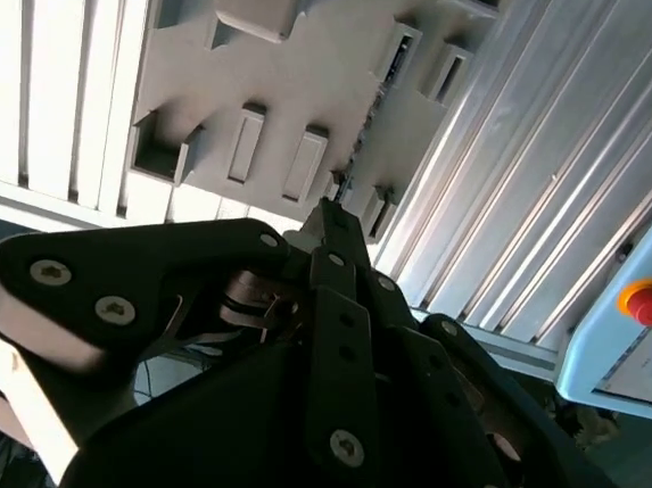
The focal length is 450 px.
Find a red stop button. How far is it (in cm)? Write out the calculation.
Location: (648, 304)
Edge pixels: (646, 288), (646, 325)
Size in the image = 325 - 288 = 37 px
Actual size ≈ 2.9 cm
Distance = focal length * actual size / size in the image = 450 * 2.9 / 37 = 35.3 cm
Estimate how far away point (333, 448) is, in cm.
6.7
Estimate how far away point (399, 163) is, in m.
0.338
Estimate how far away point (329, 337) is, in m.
0.091
